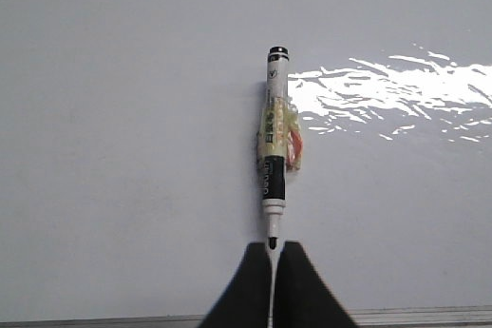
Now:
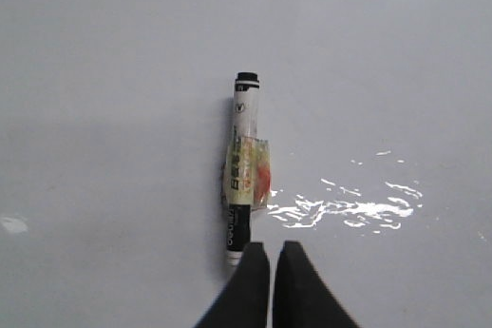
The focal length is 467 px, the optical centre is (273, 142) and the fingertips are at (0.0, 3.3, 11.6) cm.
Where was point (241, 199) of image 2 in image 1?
[275, 151]
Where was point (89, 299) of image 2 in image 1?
[129, 260]
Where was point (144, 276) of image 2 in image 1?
[183, 237]
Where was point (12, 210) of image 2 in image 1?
[67, 178]
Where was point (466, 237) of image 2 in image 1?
out of view
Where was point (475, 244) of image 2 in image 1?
out of view
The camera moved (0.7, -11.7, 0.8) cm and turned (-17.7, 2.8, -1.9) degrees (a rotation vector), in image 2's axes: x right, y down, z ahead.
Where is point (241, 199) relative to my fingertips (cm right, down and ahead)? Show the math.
In image 1: (275, 151)
Lens distortion: small
With the camera's turn undone = (275, 151) rotated by (17.7, -2.8, 1.9) degrees = (254, 2)
Shift in y = 2 - 199 = -197 px
Pixels from centre = 2 - 142 = -140 px
Depth = (focal length * move down - pixels from centre * move ahead) / shift = (467 * (-11.7) - (-140) * 0.8) / (-197) = (-5463.9 - (-112)) / (-197) = -5351.9 / (-197) = 27.2 cm
Right of the camera = (x - centre x) * depth / focal length = (241 - 273) * 27.2 / 467 = -1.9 cm
Down from the camera = (y - centre y) * depth / focal length = (199 - 142) * 27.2 / 467 = 3.3 cm
From the fingertips = (right, down, depth) - fingertips = (-1.9, 3.3, 27.2) - (0.0, 3.3, 11.6) = (-1.9, 0.0, 15.6) cm
Would the fingertips close on that exact spot? no
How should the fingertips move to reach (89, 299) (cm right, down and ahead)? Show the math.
In image 1: (129, 260)
Lens distortion: small
With the camera's turn undone = (129, 260) rotated by (17.7, -2.8, 1.9) degrees = (106, 109)
Shift in y = 109 - 299 = -190 px
Pixels from centre = 109 - 142 = -33 px
Depth = (focal length * move down - pixels from centre * move ahead) / shift = (467 * (-11.7) - (-33) * 0.8) / (-190) = (-5463.9 - (-26.4)) / (-190) = -5437.5 / (-190) = 28.6 cm
Right of the camera ≈ -11.1 cm
Down from the camera ≈ 9.5 cm
From the fingertips = (right, down, depth) - fingertips = (-11.1, 9.5, 28.6) - (0.0, 3.3, 11.6) = (-11.1, 6.2, 17.0) cm
Would the fingertips close on that exact spot? no
